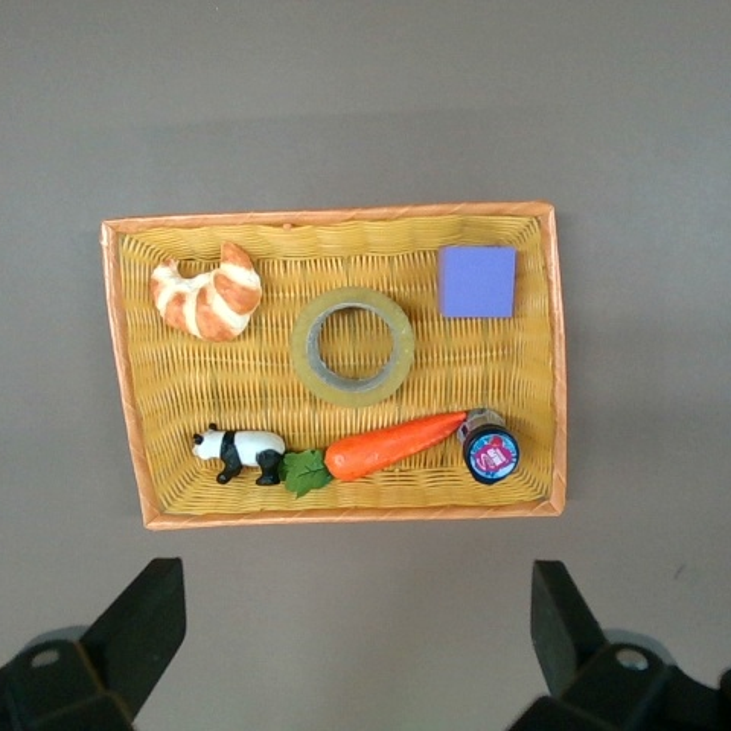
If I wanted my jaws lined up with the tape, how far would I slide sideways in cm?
Left by 4.3 cm.

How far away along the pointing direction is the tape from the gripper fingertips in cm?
38.2 cm.

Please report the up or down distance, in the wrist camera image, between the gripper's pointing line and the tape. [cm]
Up by 1.3 cm.

